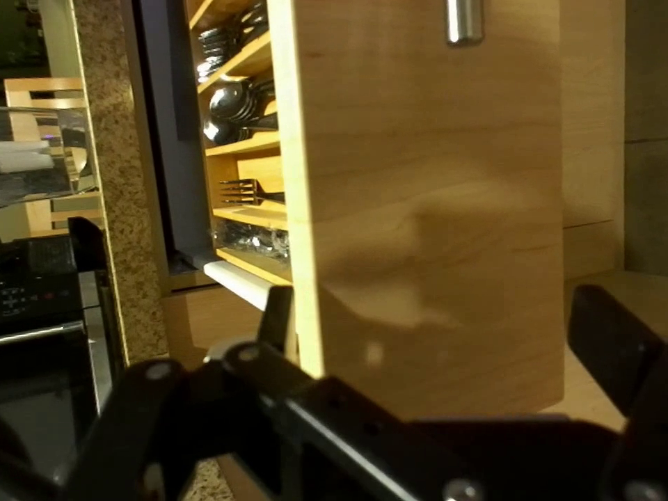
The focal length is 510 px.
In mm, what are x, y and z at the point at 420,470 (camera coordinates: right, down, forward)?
(12, 31, 73)

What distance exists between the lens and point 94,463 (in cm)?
8.4

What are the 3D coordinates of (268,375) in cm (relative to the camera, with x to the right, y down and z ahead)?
(-1.4, 2.6, 10.8)

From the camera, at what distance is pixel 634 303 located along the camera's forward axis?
0.659m

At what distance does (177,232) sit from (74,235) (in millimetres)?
497

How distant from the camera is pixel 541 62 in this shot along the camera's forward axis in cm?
20.0

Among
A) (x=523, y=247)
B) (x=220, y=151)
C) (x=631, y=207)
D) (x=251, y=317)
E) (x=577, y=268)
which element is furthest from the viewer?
(x=631, y=207)

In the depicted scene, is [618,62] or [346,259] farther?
[618,62]

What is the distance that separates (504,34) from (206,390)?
0.166 meters

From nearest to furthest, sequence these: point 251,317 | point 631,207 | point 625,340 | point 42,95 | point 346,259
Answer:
1. point 625,340
2. point 346,259
3. point 251,317
4. point 631,207
5. point 42,95

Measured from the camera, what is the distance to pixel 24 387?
32.50 inches

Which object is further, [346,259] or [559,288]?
[559,288]

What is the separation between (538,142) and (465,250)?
54 mm

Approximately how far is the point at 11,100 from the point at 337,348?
60.95 inches

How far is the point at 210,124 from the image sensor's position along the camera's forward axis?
1.574ft

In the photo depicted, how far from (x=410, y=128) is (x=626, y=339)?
0.096 meters

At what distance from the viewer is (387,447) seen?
0.079 m

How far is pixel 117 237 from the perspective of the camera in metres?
0.477

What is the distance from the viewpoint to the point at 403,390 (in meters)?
0.194

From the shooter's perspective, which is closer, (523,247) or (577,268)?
(523,247)

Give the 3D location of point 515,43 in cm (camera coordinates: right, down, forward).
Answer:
(6.9, -7.9, 19.4)

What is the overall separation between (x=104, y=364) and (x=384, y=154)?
32.72 inches

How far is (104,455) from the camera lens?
8.5cm
